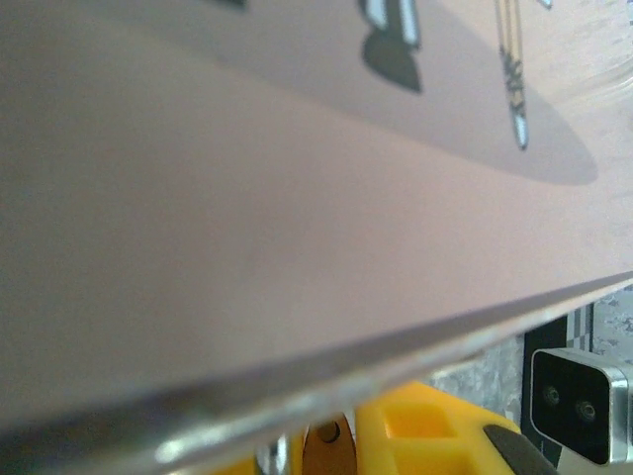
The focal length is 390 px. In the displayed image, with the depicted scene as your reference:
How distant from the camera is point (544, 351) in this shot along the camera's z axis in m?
0.193

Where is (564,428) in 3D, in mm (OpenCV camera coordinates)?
(113, 89, 179)

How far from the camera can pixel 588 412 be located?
0.170 metres

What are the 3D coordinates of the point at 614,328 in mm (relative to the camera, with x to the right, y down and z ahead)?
(455, 139, 594)

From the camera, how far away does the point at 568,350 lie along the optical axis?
7.54 inches

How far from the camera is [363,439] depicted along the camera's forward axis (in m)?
0.058

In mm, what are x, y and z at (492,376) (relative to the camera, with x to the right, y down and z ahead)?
(155, 126, 351)

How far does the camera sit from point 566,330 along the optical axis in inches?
15.75

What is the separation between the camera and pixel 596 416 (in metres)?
0.167

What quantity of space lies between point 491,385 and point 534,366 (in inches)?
6.89

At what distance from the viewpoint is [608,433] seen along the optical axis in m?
0.162

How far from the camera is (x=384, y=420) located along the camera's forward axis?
0.067 meters

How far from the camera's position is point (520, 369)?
16.48 inches
